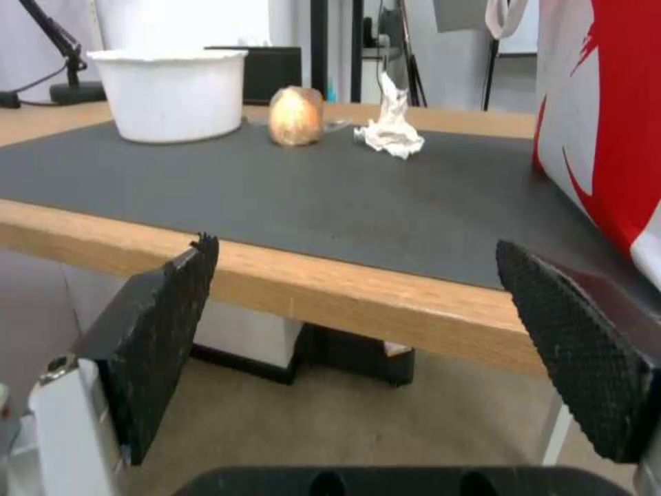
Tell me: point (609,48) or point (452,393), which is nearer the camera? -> point (609,48)
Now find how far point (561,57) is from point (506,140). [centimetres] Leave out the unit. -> 28.8
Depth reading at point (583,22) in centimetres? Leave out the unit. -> 23.1
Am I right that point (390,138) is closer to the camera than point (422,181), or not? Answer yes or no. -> No.
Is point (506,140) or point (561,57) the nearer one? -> point (561,57)
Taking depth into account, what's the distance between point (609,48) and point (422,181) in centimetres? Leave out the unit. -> 19.9
